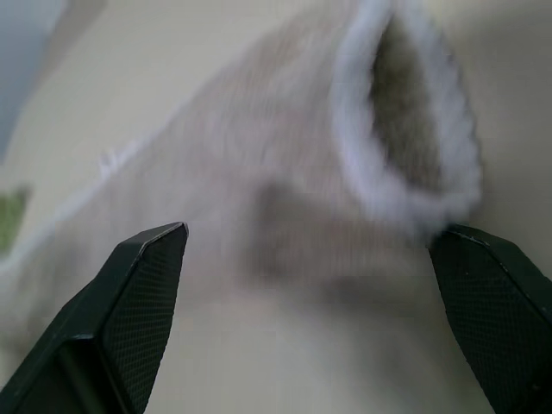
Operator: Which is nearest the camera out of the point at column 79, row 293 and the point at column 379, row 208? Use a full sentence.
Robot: In this photo, of the point at column 79, row 293 and the point at column 379, row 208, the one closer to the camera is the point at column 79, row 293.
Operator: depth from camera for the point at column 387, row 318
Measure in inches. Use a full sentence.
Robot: The distance from the camera to the point at column 387, row 318 comes out to 3.7 inches.
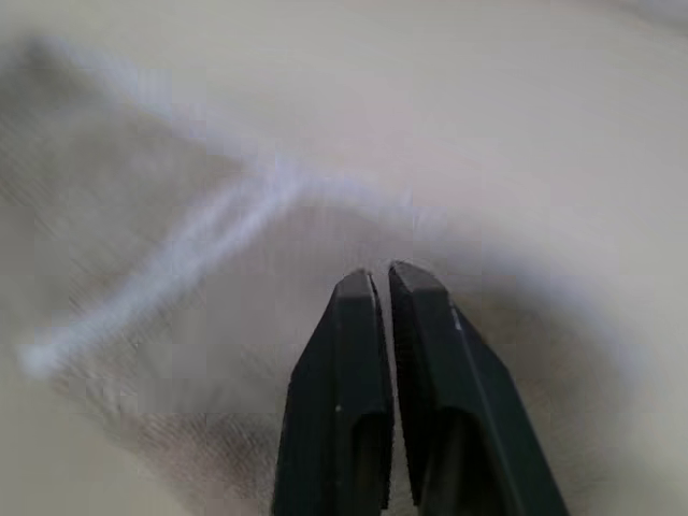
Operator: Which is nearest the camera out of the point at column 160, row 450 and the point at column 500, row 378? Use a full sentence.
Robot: In this photo, of the point at column 160, row 450 and the point at column 500, row 378, the one closer to the camera is the point at column 500, row 378.
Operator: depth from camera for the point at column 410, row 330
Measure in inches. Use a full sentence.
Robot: The distance from the camera to the point at column 410, row 330 comes out to 2.8 inches.
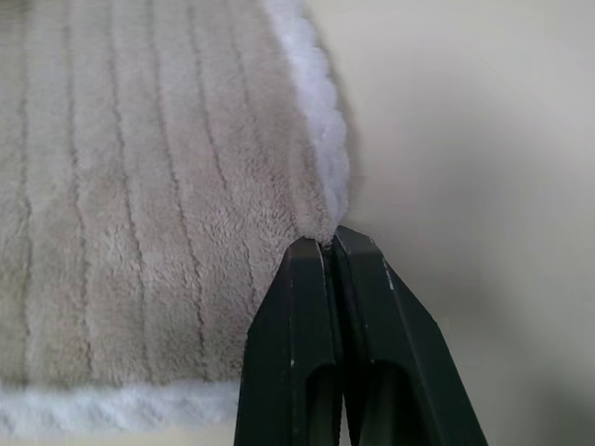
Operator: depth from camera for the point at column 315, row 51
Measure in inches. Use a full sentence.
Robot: The distance from the camera to the point at column 315, row 51 comes out to 4.4 inches.
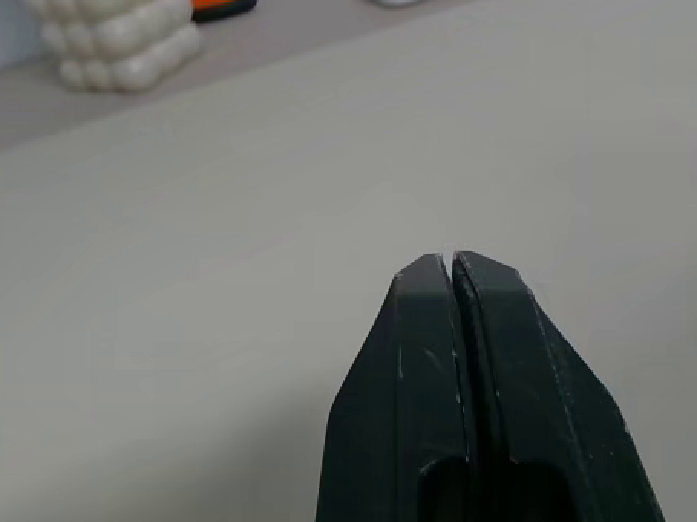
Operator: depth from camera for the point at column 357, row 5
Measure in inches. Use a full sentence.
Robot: The distance from the camera to the point at column 357, row 5 comes out to 19.0 inches.
